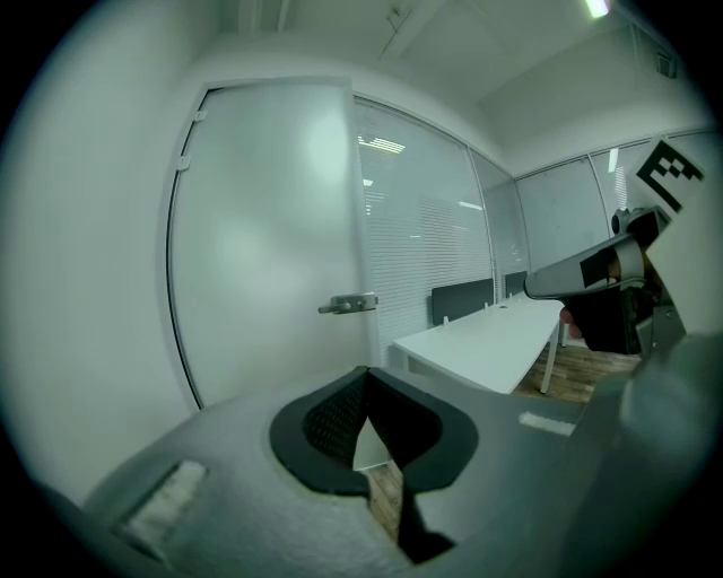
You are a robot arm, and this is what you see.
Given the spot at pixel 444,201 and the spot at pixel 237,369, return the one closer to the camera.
the spot at pixel 237,369
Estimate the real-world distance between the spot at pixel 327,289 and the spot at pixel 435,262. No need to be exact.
68 centimetres
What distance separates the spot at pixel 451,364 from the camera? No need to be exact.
57 centimetres
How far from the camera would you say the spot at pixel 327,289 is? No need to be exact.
75 centimetres
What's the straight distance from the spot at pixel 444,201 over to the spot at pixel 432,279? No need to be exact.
57 centimetres
